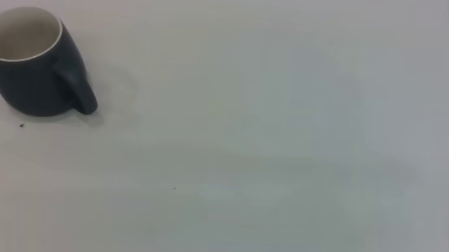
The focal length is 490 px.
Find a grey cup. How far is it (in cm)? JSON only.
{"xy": [37, 65], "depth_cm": 48.8}
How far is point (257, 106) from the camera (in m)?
0.583
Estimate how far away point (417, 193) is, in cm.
53.7
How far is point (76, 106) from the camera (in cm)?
55.3
